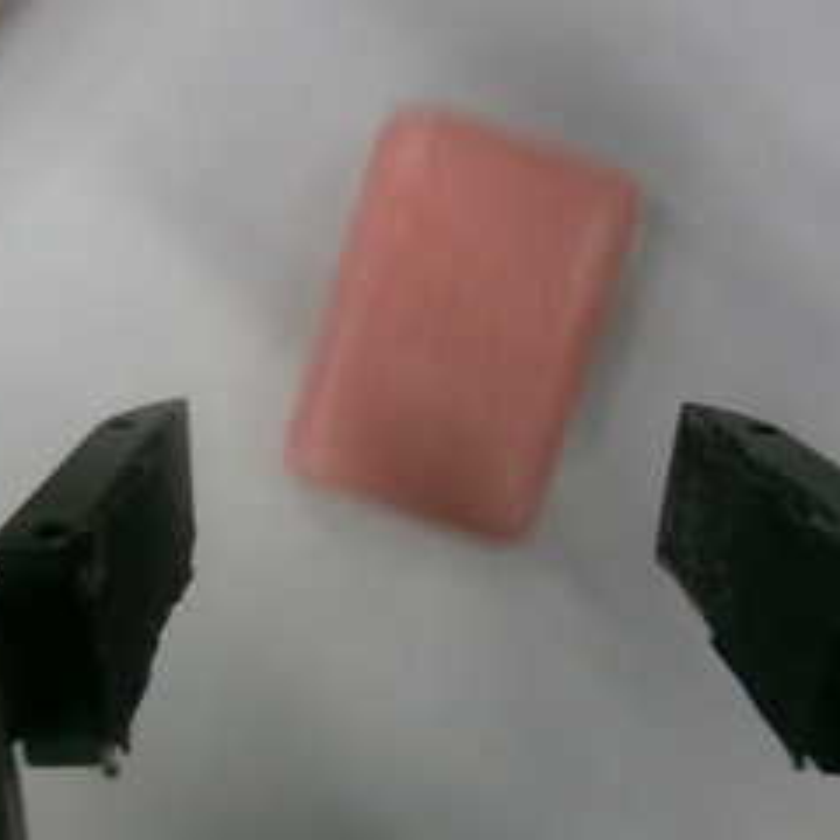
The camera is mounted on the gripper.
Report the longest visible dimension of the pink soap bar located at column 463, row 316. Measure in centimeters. roughly 7.3 centimeters
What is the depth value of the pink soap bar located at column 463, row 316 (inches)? roughly 5.7 inches
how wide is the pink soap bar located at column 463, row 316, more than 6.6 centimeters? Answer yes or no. no
